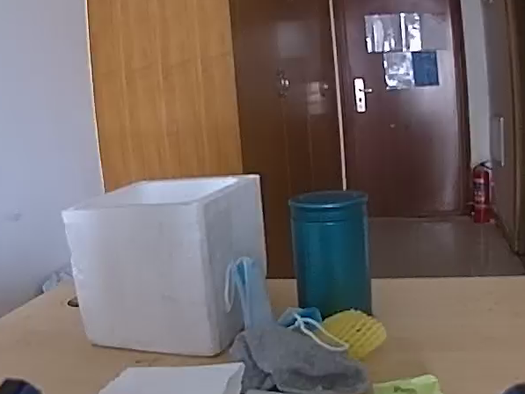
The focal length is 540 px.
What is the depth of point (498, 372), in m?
0.447
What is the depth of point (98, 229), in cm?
53.8
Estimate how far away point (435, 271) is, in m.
2.914
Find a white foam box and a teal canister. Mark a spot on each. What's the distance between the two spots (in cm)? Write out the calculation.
White foam box: at (154, 248), depth ≈ 52.2 cm
Teal canister: at (330, 221), depth ≈ 54.4 cm
Offset in the image plane ≈ 17.6 cm
Depth offset = 54.4 - 52.2 = 2.2 cm
Straight-line distance = sqrt(offset in the image plane^2 + depth offset^2) = sqrt(17.6^2 + 2.2^2) = 17.7 cm
